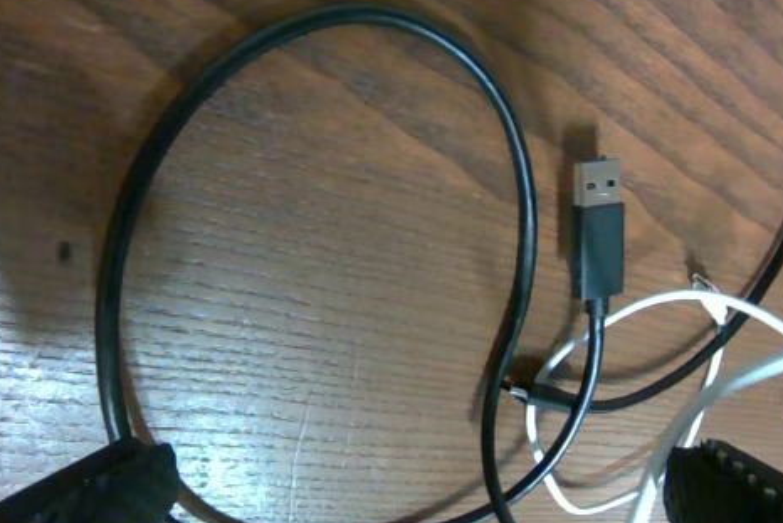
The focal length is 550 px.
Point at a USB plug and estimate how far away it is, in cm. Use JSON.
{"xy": [600, 227], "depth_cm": 16.3}
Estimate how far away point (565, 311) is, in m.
0.18
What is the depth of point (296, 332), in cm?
14.4
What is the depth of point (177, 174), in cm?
11.9
